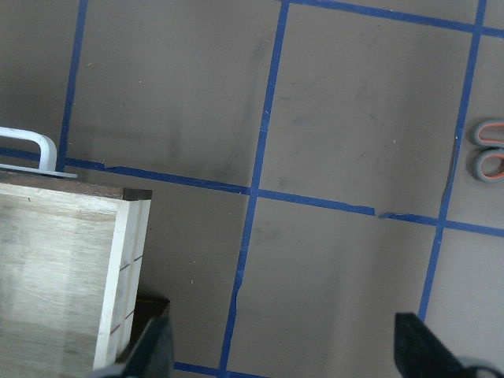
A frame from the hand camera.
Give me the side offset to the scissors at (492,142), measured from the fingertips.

right: 27.7 centimetres

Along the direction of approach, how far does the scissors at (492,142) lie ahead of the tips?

29.7 centimetres

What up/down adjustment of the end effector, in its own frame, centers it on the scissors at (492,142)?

up: 8.6 centimetres

